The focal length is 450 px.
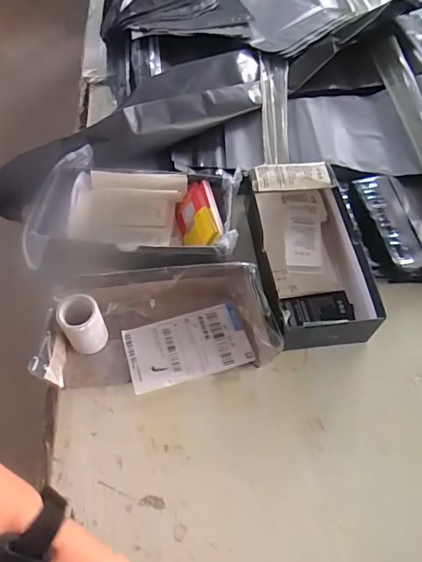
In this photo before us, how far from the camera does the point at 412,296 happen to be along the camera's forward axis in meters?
0.523

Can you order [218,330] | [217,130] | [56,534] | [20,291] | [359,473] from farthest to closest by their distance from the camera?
[20,291]
[217,130]
[218,330]
[359,473]
[56,534]

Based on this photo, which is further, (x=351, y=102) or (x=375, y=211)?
(x=351, y=102)

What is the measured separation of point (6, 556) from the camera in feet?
0.888

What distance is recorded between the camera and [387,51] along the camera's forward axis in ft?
2.500

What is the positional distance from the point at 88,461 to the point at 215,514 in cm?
13.1

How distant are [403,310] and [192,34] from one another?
1.848 ft

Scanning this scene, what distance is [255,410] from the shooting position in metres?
0.460

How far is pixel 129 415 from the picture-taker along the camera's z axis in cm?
45.6

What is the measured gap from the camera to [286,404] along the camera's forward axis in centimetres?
46.5

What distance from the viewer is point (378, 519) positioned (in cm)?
41.1

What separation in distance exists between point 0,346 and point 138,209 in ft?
4.705

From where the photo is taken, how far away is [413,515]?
1.357ft

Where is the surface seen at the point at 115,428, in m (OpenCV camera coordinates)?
(-0.095, 0.148, 0.449)

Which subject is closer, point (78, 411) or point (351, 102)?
point (78, 411)

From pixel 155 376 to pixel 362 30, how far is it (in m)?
0.625

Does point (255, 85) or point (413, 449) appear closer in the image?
point (413, 449)

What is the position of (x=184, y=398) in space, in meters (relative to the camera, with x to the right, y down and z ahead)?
(-0.027, 0.121, 0.462)

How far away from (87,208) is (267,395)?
315mm

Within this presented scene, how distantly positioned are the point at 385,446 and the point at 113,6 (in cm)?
80.9

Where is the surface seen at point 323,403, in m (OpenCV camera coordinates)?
(0.117, 0.127, 0.465)

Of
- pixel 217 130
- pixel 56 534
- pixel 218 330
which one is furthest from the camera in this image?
pixel 217 130

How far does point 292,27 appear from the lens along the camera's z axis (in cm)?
77.1
